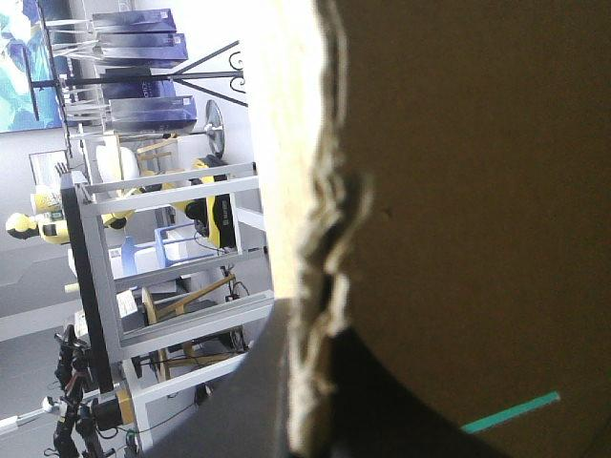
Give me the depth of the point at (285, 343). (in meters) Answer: about 0.091 m
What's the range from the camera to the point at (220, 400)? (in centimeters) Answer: about 7.3 cm
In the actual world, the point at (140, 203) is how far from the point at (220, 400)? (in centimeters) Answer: about 184.9 cm
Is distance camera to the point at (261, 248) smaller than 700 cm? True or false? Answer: true
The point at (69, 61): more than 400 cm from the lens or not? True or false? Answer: false
